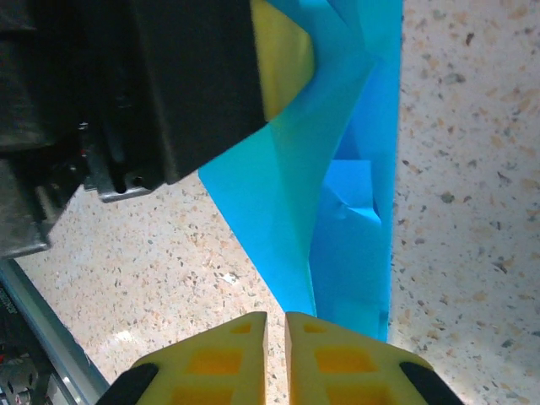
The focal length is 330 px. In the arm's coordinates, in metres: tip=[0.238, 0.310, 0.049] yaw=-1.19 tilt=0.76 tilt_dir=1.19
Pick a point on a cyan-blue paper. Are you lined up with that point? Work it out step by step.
Cyan-blue paper: at (302, 191)
Spot straight below the gripper: (335, 299)
Error right in the picture ≈ -0.012 m
Error up in the picture ≈ 0.042 m
Picture right, in the arm's axes = (cos(yaw), sin(yaw)) = (cos(-1.19), sin(-1.19)) = (0.372, -0.928)
Picture up, in the arm's axes = (-sin(yaw), cos(yaw)) = (0.928, 0.372)
Move = error right × picture right + error up × picture up = -0.012 × (0.372, -0.928) + 0.042 × (0.928, 0.372) = (0.035, 0.027) m
New position = tip + move = (0.238, 0.310) + (0.035, 0.027) = (0.273, 0.337) m
Length of the move = √(0.035² + 0.027²) = 0.044 m
Lined up (within 0.02 m)? 0.044 ≥ 0.02, so no
